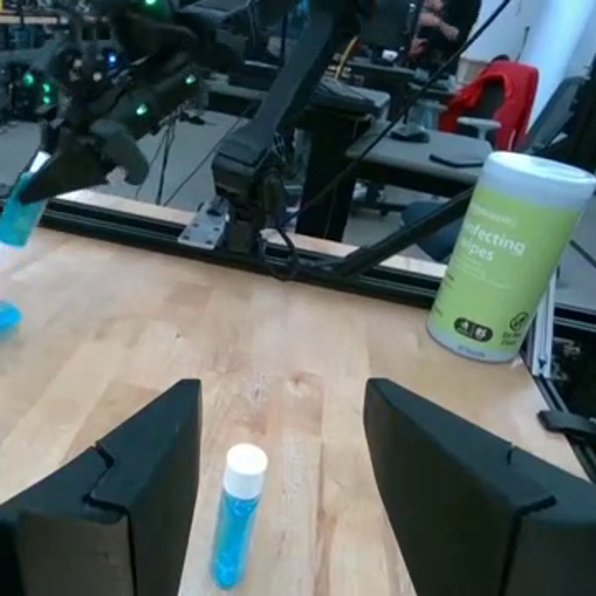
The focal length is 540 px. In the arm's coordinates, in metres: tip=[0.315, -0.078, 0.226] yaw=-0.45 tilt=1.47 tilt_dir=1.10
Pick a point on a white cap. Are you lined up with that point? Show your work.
White cap: pixel (245, 462)
Going straight down, the gripper lands: below the picture
Gap right in the picture: about 0.023 m
Gap up in the picture: about 0.137 m
Picture right, in the arm's axes = (cos(yaw), sin(yaw)) = (cos(-0.45), sin(-0.45)) = (0.900, -0.435)
Picture up, in the arm's axes = (-sin(yaw), cos(yaw)) = (0.435, 0.900)
Move = gap right * picture right + gap up * picture up = 0.023 * (0.900, -0.435) + 0.137 * (0.435, 0.900) = (0.080, 0.113) m
New position = tip + move = (0.315, -0.078) + (0.080, 0.113) = (0.395, 0.035) m
Distance to move = sqrt(0.080^2 + 0.113^2) = 0.138 m
Lined up (within 0.02 m)? 0.138 >= 0.02, so no
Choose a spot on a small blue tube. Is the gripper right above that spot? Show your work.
Small blue tube: pixel (20, 216)
Going straight down, the gripper lands: below the picture
Gap right in the picture: about -0.185 m
Gap up in the picture: about 0.375 m
Picture right, in the arm's axes = (cos(yaw), sin(yaw)) = (cos(-0.45), sin(-0.45)) = (0.900, -0.435)
Picture up, in the arm's axes = (-sin(yaw), cos(yaw)) = (0.435, 0.900)
Move = gap right * picture right + gap up * picture up = -0.185 * (0.900, -0.435) + 0.375 * (0.435, 0.900) = (-0.003, 0.418) m
New position = tip + move = (0.315, -0.078) + (-0.003, 0.418) = (0.312, 0.340) m
Distance to move = sqrt((-0.003)^2 + 0.418^2) = 0.418 m
Lined up (within 0.02 m)? 0.418 >= 0.02, so no
